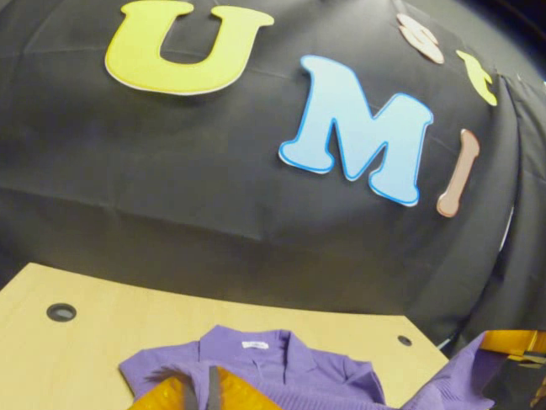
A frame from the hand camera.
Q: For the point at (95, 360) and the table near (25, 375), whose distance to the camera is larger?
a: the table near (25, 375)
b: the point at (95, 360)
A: b
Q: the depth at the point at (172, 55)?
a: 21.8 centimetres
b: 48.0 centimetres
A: b
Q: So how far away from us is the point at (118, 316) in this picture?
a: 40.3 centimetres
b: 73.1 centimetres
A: a
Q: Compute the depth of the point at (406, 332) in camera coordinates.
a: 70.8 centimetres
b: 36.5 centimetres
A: a
